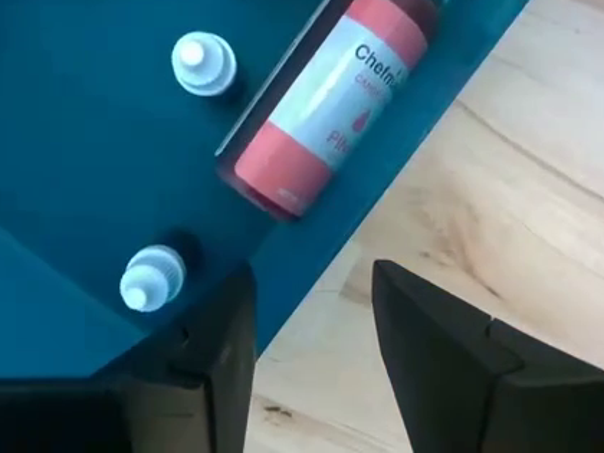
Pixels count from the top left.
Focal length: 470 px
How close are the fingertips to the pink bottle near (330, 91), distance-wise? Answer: 55 millimetres
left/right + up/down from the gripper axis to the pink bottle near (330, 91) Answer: right: 7 millimetres, then up: 37 millimetres
